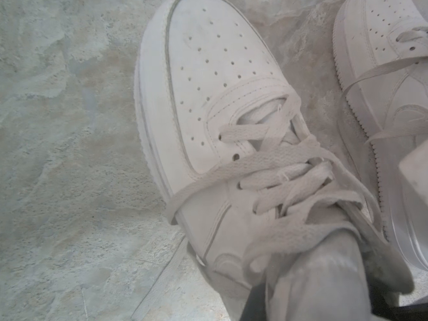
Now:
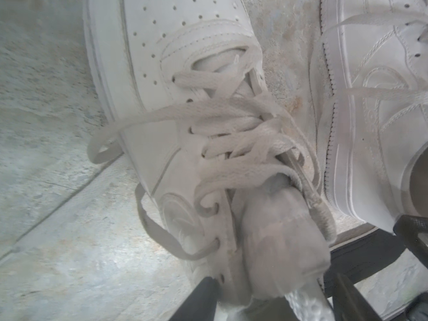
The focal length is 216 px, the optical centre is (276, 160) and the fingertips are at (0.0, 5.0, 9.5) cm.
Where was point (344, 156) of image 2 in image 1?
[397, 201]
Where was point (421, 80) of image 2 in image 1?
out of view
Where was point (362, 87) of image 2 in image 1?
[393, 129]
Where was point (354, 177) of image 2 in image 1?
[414, 223]
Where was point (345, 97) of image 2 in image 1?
[380, 141]
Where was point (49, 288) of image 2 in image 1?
out of view
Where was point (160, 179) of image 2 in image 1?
[212, 239]
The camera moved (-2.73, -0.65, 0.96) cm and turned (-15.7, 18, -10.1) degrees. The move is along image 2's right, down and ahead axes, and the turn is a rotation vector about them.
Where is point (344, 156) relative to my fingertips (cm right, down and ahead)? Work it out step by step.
Same point in image 1: (397, 201)
Lens distortion: small
Without the rotation = (397, 201) rotated by (15.7, -18, 10.1) degrees = (315, 152)
Disparity in x = 315 - 344 = -29 px
Pixels from centre = 315 - 276 = 39 px
Depth = (focal length * move right - pixels from centre * move ahead) / disparity = (216 * (-2.73) - 39 * 0.96) / (-29) = (-589.68 - 37.44) / (-29) = -627.12 / (-29) = 21.6 cm
Right of the camera = (x - centre x) * depth / focal length = (344 - 276) * 21.6 / 216 = 6.8 cm
Down from the camera = (y - centre y) * depth / focal length = (156 - 160) * 21.6 / 216 = -0.4 cm
From the fingertips = (right, down, depth) - fingertips = (6.8, -0.4, 21.6) - (0.0, 5.0, 9.5) = (6.8, -5.4, 12.1) cm
Between the fingers? no
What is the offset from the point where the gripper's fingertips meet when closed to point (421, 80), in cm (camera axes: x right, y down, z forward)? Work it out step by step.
Same point in image 1: out of view, so can't triangulate
Estimated depth ≈ 14.9 cm
Right of the camera ≈ 10.0 cm
Down from the camera ≈ -5.2 cm
From the fingertips = (right, down, depth) - fingertips = (10.0, -5.2, 14.9) - (0.0, 5.0, 9.5) = (10.0, -10.2, 5.4) cm
Between the fingers? no
